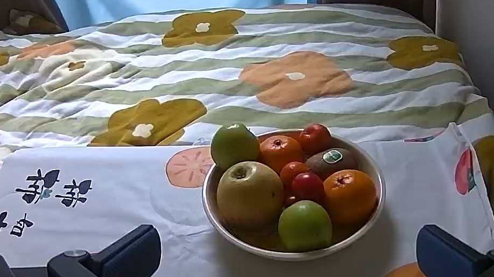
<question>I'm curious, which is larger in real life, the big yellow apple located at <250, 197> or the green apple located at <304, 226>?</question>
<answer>The big yellow apple.</answer>
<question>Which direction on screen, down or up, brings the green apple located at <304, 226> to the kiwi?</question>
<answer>Up.</answer>
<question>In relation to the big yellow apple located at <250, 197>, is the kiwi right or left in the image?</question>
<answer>Right.</answer>
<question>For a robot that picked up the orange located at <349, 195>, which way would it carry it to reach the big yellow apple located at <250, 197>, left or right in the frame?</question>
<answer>Left.</answer>
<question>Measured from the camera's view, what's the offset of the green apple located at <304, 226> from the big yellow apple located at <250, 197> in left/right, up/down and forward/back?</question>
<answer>Right by 5.3 centimetres; down by 2.5 centimetres; back by 2.2 centimetres.</answer>
